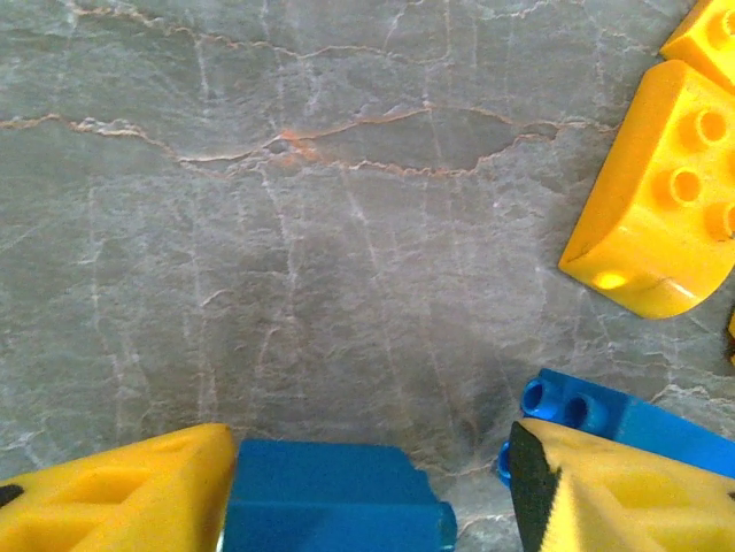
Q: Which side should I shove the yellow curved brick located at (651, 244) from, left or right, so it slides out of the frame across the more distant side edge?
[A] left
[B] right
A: B
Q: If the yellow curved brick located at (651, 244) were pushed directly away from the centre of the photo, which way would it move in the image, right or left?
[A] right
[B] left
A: A
